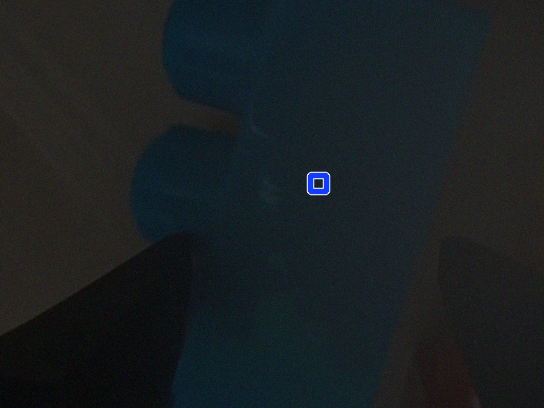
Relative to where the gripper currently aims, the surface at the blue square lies 2 mm to the left and 20 mm up.
